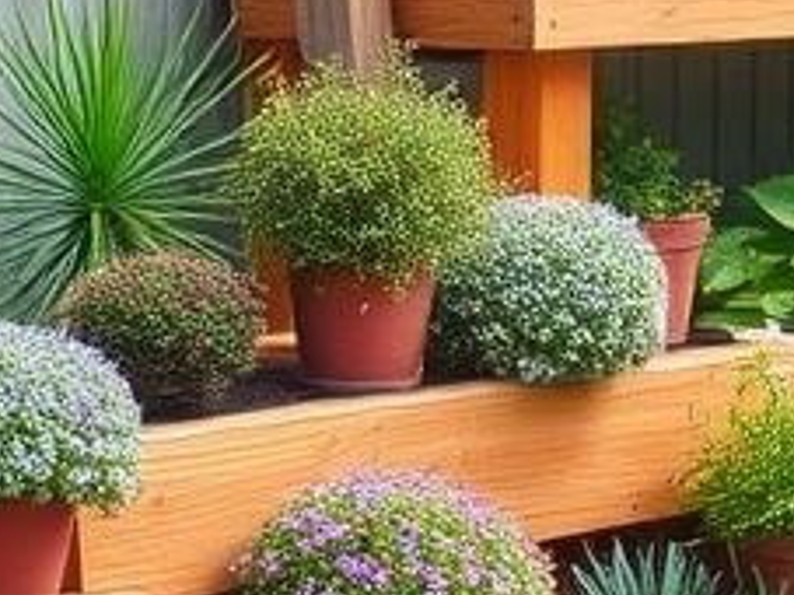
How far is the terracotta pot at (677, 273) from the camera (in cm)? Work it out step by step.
Edges: (654, 219), (681, 346)
Real span ≈ 16.0 cm
Span in the image = √((681 - 654)² + (346 - 219)²) = 130 px
Focal length ≈ 3570 px
Distance from the camera = focal length · real span / span in the image = 3570 · 16.0 / 130 = 439.4 cm
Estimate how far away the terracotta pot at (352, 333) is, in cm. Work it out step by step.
Edges: (293, 326), (429, 326)
Real span ≈ 14.9 cm
Span in the image = 429 - 293 = 136 px
Distance from the camera = focal length · real span / span in the image = 3570 · 14.9 / 136 = 391.1 cm
